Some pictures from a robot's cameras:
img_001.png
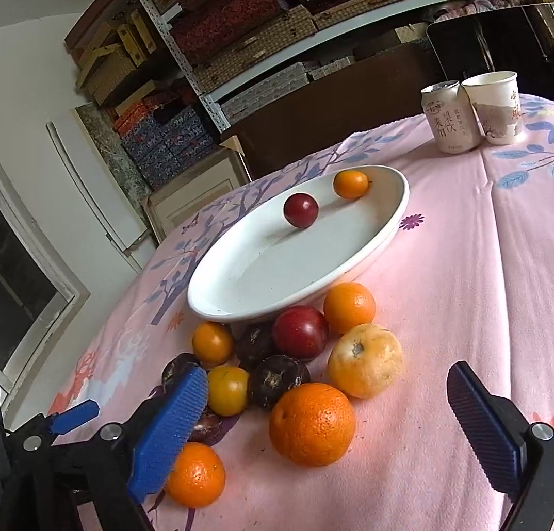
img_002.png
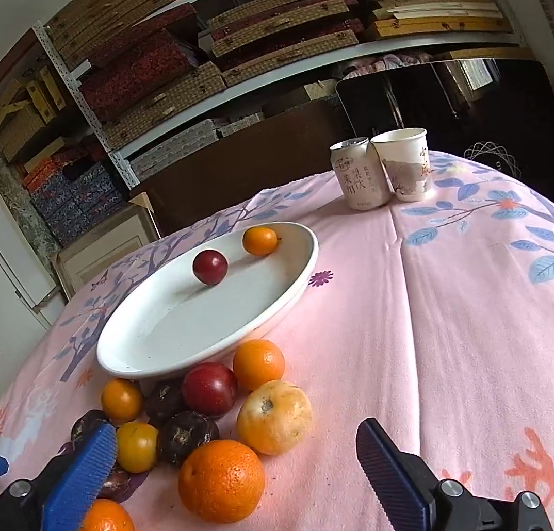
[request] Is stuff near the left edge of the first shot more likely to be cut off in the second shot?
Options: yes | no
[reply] yes
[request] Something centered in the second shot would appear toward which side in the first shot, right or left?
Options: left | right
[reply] right
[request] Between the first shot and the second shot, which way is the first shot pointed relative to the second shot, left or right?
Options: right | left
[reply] left
